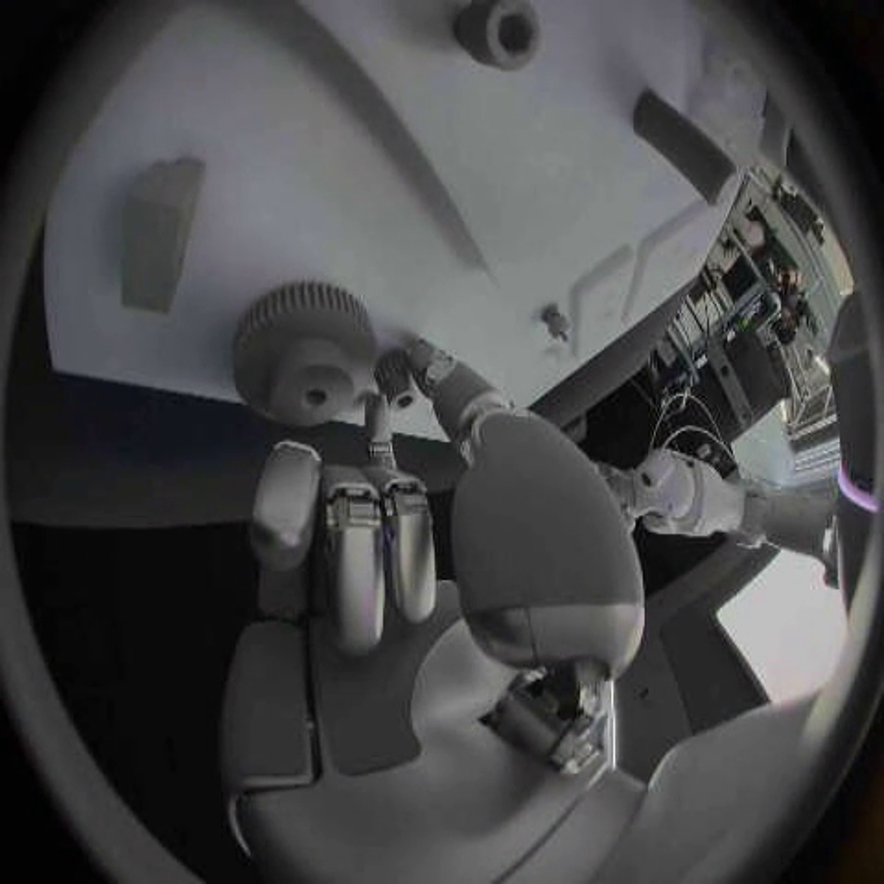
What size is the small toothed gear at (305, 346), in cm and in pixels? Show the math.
Real span ≈ 4.8 cm
Endpoints: (305, 282), (305, 426)
Span in the image = 426 - 282 = 144 px
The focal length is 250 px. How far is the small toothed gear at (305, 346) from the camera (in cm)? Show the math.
Depth = focal length × real span / span in the image = 250 × 4.8 / 144 = 8.3 cm
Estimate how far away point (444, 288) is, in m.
0.103
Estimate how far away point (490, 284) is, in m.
0.112
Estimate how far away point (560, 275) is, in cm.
12.5
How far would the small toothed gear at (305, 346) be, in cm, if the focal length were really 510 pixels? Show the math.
Depth = focal length × real span / span in the image = 510 × 4.8 / 144 = 17.0 cm
